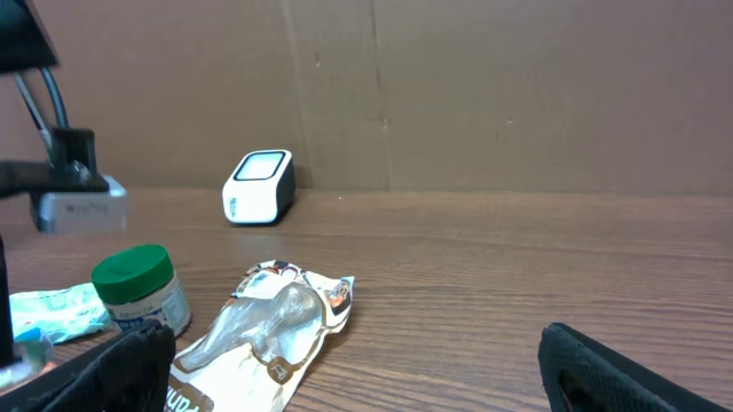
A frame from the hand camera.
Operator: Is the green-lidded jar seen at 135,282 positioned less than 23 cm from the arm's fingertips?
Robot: nope
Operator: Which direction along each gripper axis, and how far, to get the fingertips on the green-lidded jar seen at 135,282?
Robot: 20.5 cm to the left, 12.9 cm down and 19.8 cm forward
